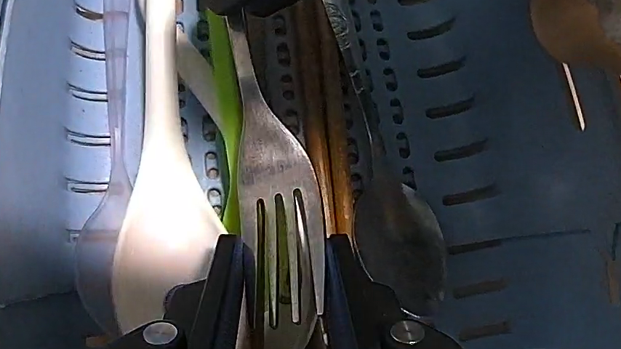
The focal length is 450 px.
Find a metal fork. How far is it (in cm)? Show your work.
Pixel: (281, 209)
Opposite edges: (233, 175), (310, 164)
Size in the image = √((310 - 233)² + (175 - 164)²) = 78 px
Physical size ≈ 2.3 cm
Distance from the camera = focal length × physical size / size in the image = 450 × 2.3 / 78 = 13.3 cm
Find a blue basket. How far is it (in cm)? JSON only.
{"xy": [536, 189], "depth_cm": 13.2}
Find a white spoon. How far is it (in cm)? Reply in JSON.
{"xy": [172, 228], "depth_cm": 13.4}
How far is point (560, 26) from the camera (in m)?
0.074
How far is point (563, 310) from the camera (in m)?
0.115
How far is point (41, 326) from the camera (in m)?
0.104
